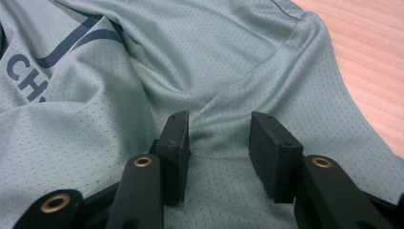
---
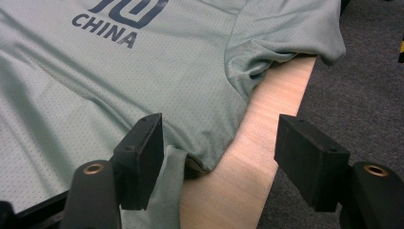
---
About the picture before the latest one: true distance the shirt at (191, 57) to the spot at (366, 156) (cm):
10
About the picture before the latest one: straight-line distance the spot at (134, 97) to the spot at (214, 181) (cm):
6
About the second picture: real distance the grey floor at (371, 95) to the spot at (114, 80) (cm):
110
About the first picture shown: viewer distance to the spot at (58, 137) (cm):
9
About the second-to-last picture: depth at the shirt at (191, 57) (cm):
13
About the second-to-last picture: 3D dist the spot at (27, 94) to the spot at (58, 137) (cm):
6
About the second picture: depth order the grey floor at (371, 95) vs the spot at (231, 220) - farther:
grey floor at (371, 95)
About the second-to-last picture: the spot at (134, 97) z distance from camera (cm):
11
